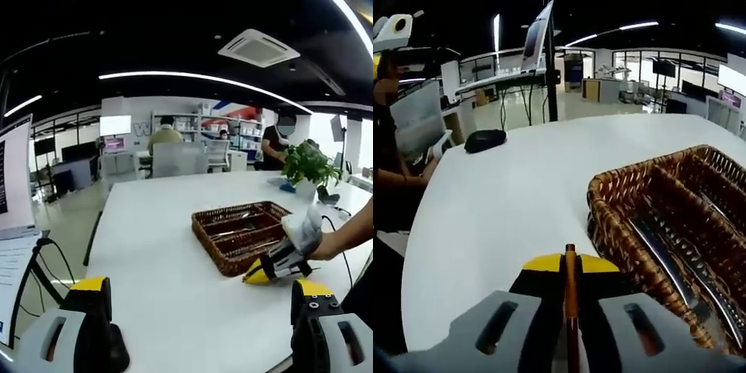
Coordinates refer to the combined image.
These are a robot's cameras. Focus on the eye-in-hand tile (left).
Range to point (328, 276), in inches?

about 10.1 inches

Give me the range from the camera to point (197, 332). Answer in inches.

about 8.0 inches

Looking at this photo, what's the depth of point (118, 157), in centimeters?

about 190.9 centimeters

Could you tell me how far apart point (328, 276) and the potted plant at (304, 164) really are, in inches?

about 25.4 inches

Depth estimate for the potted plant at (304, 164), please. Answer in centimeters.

about 72.0 centimeters

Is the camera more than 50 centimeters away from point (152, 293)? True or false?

false

